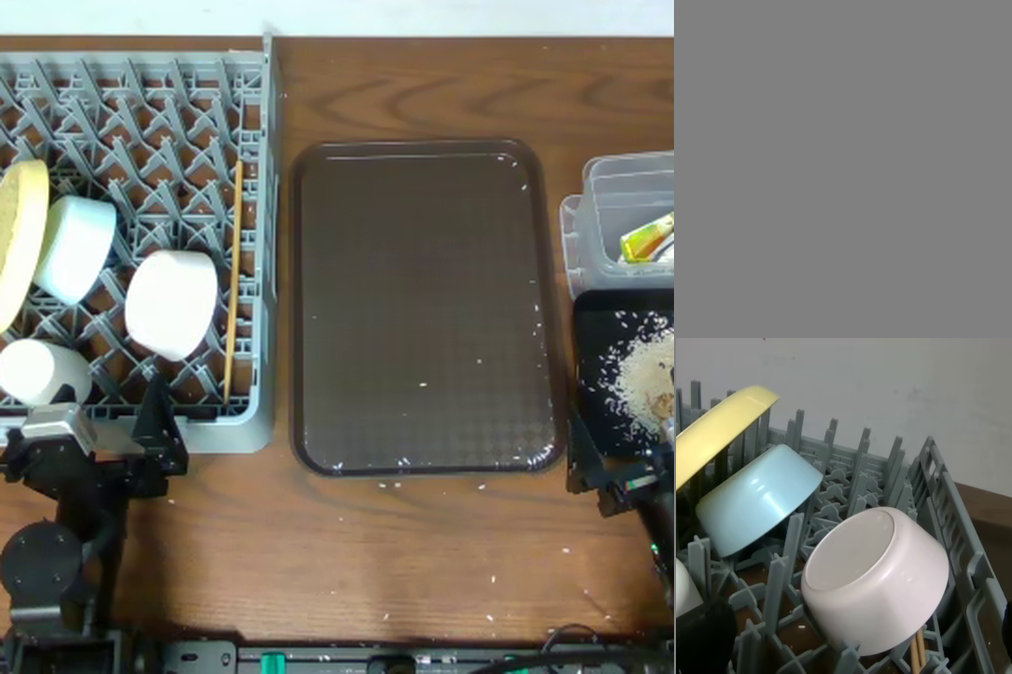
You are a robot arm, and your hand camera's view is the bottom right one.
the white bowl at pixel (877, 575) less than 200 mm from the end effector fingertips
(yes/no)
yes
